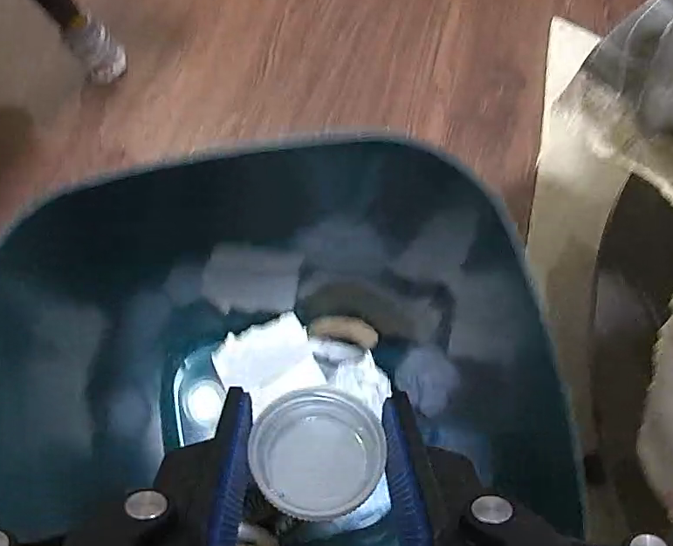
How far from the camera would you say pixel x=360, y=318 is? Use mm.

441 millimeters

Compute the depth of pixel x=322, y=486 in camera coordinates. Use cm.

11.6 centimeters

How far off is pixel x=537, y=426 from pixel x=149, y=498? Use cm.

17.2 centimeters

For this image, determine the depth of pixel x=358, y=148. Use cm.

21.5 centimeters

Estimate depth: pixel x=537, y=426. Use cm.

20.4 centimeters

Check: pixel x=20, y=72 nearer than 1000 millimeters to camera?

yep

